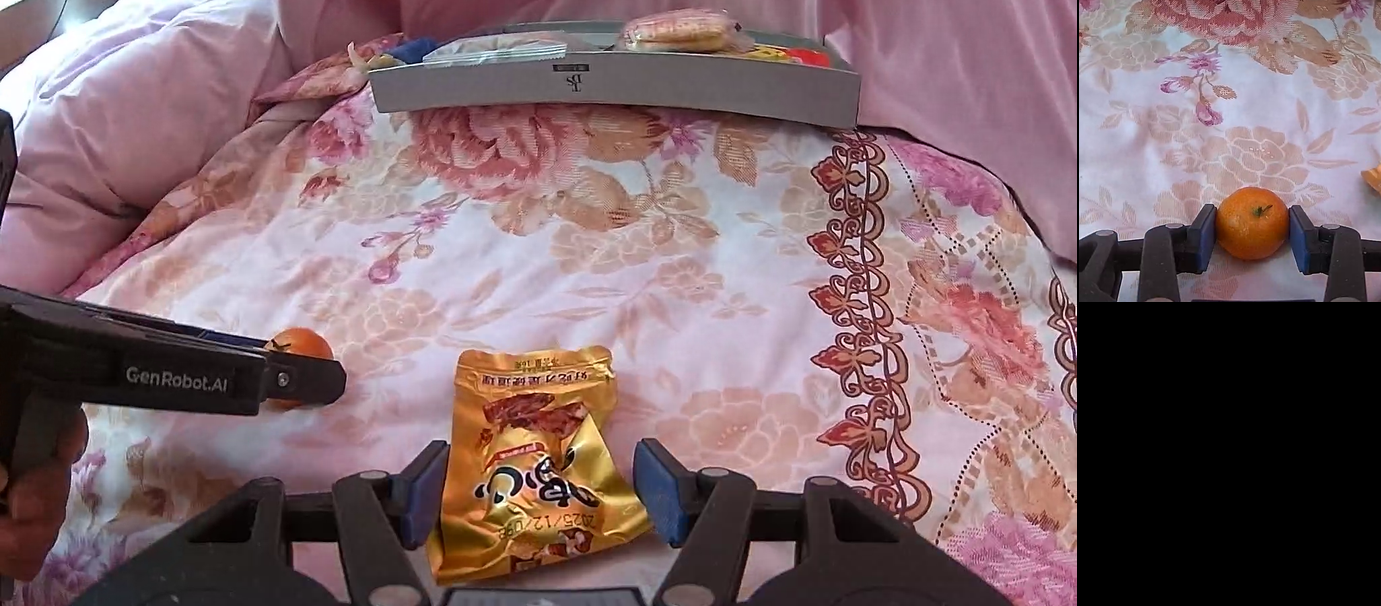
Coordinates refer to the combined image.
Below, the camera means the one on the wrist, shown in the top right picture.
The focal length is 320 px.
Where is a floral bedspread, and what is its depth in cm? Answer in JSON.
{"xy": [1121, 99], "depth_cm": 20.2}
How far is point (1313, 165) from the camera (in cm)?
19.5
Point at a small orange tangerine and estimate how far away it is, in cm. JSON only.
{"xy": [1251, 223], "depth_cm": 12.9}
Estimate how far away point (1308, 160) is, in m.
0.198
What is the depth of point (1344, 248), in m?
0.088
